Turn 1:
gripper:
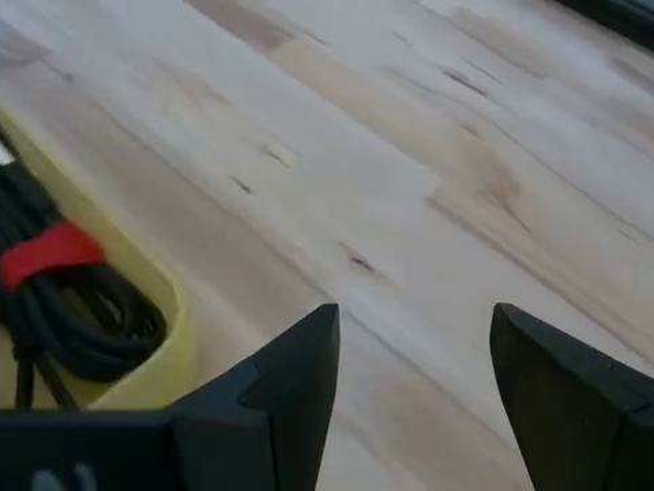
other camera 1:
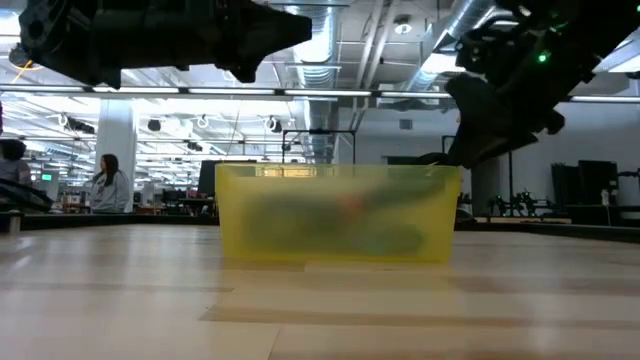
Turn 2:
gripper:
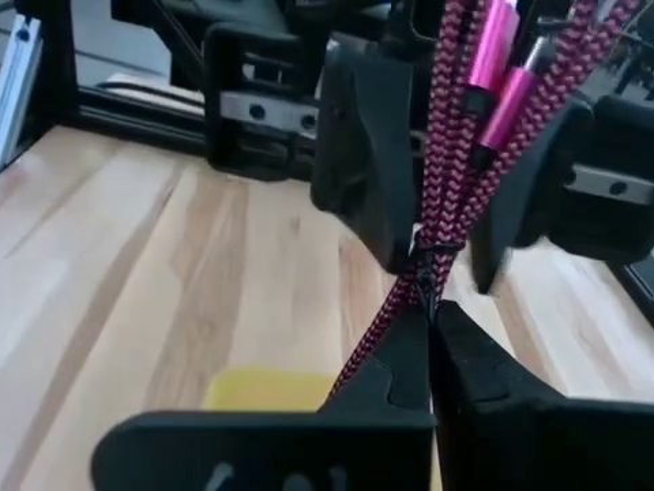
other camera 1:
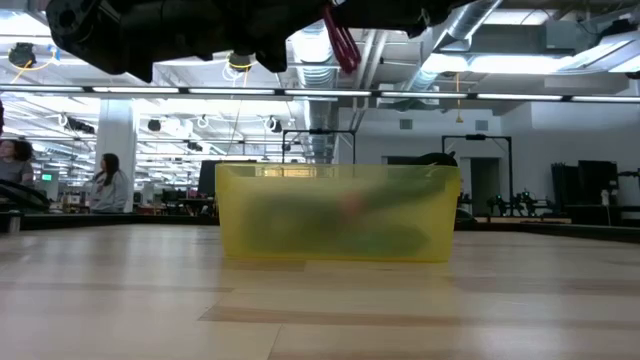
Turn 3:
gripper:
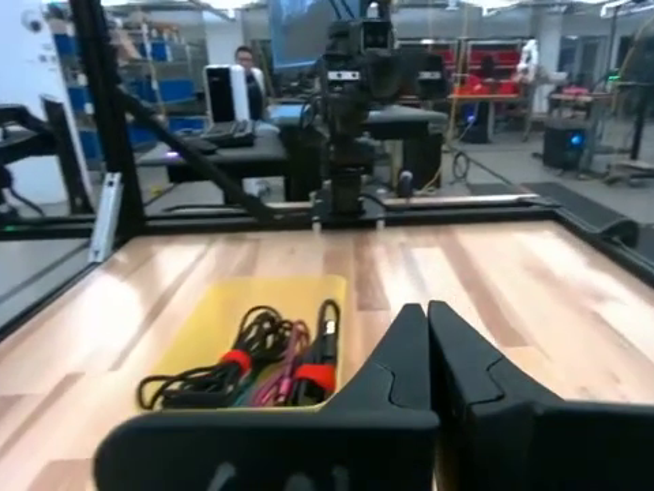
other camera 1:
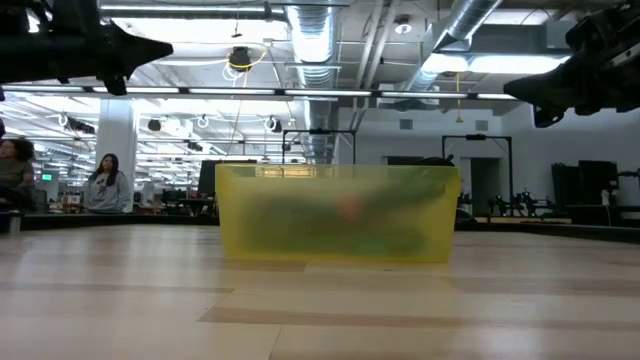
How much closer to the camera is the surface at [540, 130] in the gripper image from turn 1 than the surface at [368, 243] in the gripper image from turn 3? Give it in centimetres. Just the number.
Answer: 42.9
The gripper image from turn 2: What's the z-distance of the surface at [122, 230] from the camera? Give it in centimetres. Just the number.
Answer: 45.1
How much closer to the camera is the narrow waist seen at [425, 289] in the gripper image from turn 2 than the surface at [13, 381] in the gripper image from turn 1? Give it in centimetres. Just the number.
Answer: 7.6
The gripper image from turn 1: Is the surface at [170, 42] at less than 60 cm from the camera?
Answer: yes
